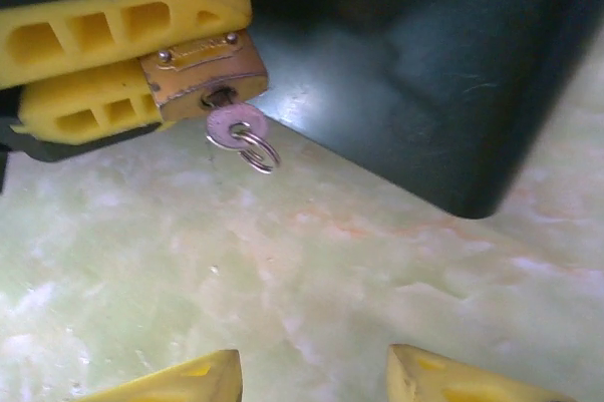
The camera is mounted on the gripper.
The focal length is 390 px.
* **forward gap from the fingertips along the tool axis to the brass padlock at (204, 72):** 0.034 meters
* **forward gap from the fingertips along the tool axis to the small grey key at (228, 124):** 0.031 meters
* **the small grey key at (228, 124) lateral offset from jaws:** left 0.022 meters
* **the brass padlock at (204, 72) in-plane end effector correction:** left 0.027 meters / up 0.063 meters
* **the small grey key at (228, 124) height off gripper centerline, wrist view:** up 0.051 meters
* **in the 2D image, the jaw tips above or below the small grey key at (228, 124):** below
